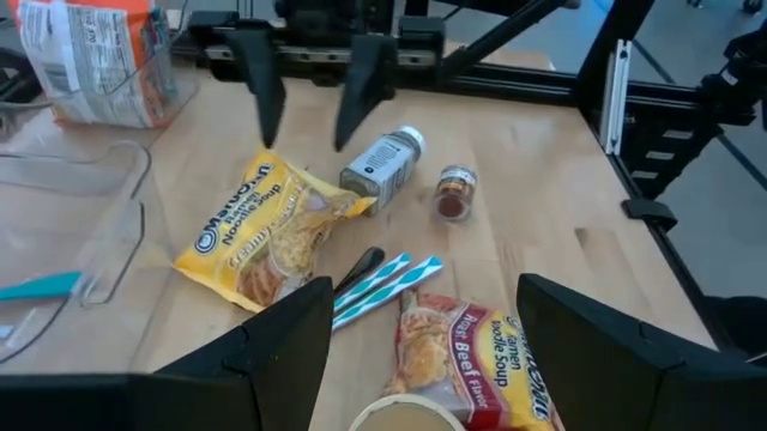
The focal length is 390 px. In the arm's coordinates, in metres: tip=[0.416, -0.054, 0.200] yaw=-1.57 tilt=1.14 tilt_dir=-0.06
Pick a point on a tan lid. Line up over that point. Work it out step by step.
Tan lid: pixel (405, 412)
Spot straight below the gripper: (382, 404)
Error right in the picture ≈ 0.012 m
Error up in the picture ≈ 0.000 m
Picture right, in the arm's axes = (cos(yaw), sin(yaw)) = (cos(-1.57), sin(-1.57)) = (0.001, -1.000)
Picture up, in the arm's axes = (-sin(yaw), cos(yaw)) = (1.000, 0.001)
Move = error right × picture right + error up × picture up = 0.012 × (0.001, -1.000) + 0.000 × (1.000, 0.001) = (0.000, -0.012) m
New position = tip + move = (0.416, -0.054) + (0.000, -0.012) = (0.416, -0.066) m
Length of the move = √(0.000² + (-0.012)²) = 0.012 m
Lined up before moving (within 0.02 m)? 0.012 < 0.02, so yes
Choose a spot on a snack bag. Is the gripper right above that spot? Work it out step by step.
Snack bag: pixel (248, 258)
Spot straight below the gripper: (382, 404)
Error right in the picture ≈ -0.098 m
Error up in the picture ≈ 0.126 m
Picture right, in the arm's axes = (cos(yaw), sin(yaw)) = (cos(-1.57), sin(-1.57)) = (0.001, -1.000)
Picture up, in the arm's axes = (-sin(yaw), cos(yaw)) = (1.000, 0.001)
Move = error right × picture right + error up × picture up = -0.098 × (0.001, -1.000) + 0.126 × (1.000, 0.001) = (0.126, 0.098) m
New position = tip + move = (0.416, -0.054) + (0.126, 0.098) = (0.542, 0.044) m
Length of the move = √(0.126² + 0.098²) = 0.160 m
Lined up (within 0.02 m)? 0.160 ≥ 0.02, so no
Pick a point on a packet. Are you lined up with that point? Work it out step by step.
Packet: pixel (91, 40)
Spot straight below the gripper: (382, 404)
Error right in the picture ≈ -0.288 m
Error up in the picture ≈ 0.320 m
Picture right, in the arm's axes = (cos(yaw), sin(yaw)) = (cos(-1.57), sin(-1.57)) = (0.001, -1.000)
Picture up, in the arm's axes = (-sin(yaw), cos(yaw)) = (1.000, 0.001)
Move = error right × picture right + error up × picture up = -0.288 × (0.001, -1.000) + 0.320 × (1.000, 0.001) = (0.320, 0.288) m
New position = tip + move = (0.416, -0.054) + (0.320, 0.288) = (0.736, 0.234) m
Length of the move = √(0.320² + 0.288²) = 0.431 m
Lined up (within 0.02 m)? 0.431 ≥ 0.02, so no
